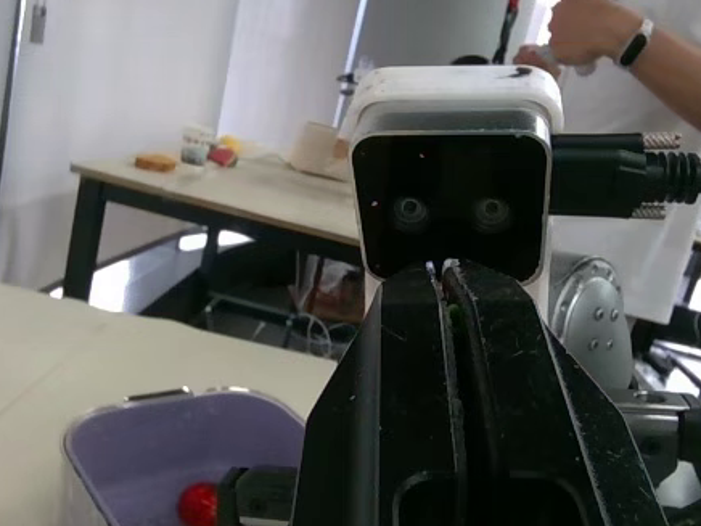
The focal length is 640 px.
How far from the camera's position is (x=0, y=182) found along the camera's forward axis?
1196 millimetres

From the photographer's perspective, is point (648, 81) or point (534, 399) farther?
point (648, 81)

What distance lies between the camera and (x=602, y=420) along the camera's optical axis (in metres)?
0.063

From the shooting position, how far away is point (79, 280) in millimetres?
1269

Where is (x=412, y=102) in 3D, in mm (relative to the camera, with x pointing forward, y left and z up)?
(128, -13, 33)

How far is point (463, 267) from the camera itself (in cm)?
8.5

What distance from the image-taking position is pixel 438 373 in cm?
6.6

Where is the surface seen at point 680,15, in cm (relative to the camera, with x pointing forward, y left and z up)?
(84.7, -46.6, 34.9)

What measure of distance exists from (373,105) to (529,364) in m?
0.077

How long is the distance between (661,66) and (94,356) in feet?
2.446

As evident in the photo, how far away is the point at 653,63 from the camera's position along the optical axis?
0.780 m

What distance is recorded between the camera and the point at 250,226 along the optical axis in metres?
1.254

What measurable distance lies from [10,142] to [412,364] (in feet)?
4.328

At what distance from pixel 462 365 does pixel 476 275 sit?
0.016 metres

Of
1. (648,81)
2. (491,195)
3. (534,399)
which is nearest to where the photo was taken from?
(534,399)

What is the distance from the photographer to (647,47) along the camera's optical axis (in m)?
0.776

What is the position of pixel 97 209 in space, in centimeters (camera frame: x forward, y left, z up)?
(127.1, 50.0, 10.6)

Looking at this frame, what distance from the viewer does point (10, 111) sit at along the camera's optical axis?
3.860ft

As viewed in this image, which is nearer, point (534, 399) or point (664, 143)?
point (534, 399)

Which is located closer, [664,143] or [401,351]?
[401,351]

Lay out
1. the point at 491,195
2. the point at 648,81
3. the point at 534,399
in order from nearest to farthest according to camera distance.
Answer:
1. the point at 534,399
2. the point at 491,195
3. the point at 648,81

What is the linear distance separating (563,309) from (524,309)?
6.71 inches

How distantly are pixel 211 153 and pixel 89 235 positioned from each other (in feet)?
1.436
